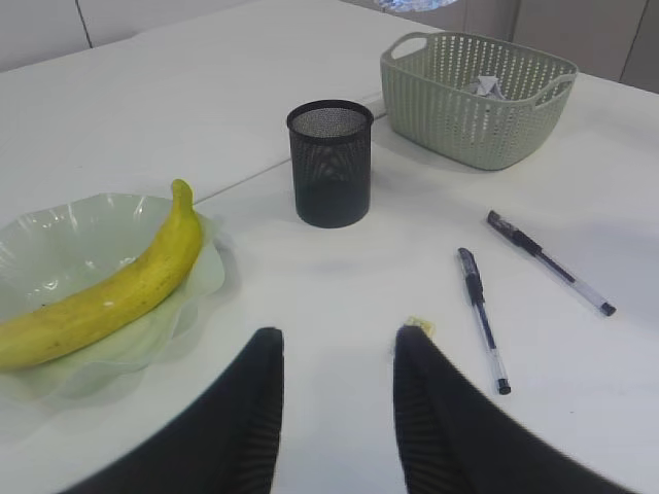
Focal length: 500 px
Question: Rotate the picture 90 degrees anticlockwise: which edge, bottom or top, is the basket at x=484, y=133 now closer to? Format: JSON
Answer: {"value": "top"}

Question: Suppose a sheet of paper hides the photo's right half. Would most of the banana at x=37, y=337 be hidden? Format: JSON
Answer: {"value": "no"}

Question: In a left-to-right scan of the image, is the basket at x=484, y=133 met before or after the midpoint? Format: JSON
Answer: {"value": "after"}

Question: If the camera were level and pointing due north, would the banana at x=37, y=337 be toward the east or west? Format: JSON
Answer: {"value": "west"}

